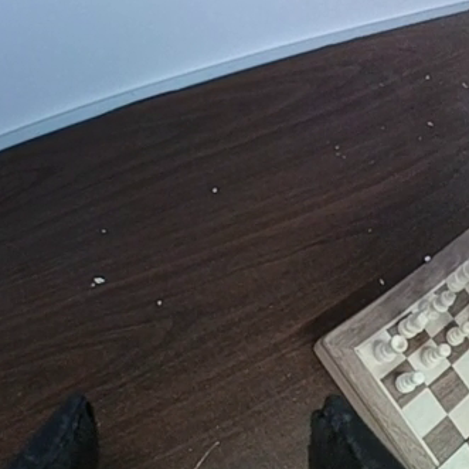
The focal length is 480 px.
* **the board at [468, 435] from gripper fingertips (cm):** 33.7
